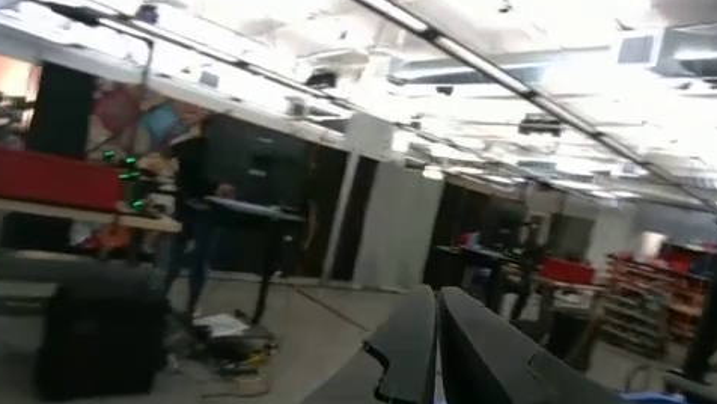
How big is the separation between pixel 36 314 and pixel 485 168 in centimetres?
497.7

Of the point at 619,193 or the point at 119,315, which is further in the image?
the point at 619,193

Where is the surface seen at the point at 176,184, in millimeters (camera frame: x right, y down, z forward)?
(-1187, -110, 3303)

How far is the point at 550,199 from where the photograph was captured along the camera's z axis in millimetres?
5946

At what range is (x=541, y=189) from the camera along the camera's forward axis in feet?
19.65

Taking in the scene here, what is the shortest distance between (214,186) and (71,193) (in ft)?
3.13

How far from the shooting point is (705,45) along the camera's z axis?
3.65 metres

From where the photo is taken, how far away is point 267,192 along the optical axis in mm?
3534

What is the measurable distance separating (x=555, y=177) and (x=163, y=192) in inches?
182.46

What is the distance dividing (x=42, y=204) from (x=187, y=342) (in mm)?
1405

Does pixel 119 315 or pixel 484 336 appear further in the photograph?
pixel 119 315

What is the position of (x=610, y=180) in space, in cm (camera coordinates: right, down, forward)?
(309.5, -26.8, 576.3)

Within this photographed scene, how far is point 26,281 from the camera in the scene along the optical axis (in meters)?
2.52

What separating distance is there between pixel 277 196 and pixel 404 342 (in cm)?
351.6

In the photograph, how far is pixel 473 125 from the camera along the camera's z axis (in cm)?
617.4

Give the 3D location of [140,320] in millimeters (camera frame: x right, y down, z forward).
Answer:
(-1105, 606, 2536)

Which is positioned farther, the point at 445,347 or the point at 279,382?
the point at 279,382

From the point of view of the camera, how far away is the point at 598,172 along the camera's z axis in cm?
579.6

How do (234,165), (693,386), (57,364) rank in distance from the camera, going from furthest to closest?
(234,165), (57,364), (693,386)

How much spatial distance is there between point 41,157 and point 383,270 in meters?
4.51

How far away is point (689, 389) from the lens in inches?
39.14

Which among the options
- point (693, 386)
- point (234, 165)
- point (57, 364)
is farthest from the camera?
point (234, 165)

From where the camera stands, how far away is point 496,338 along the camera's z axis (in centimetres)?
7.5
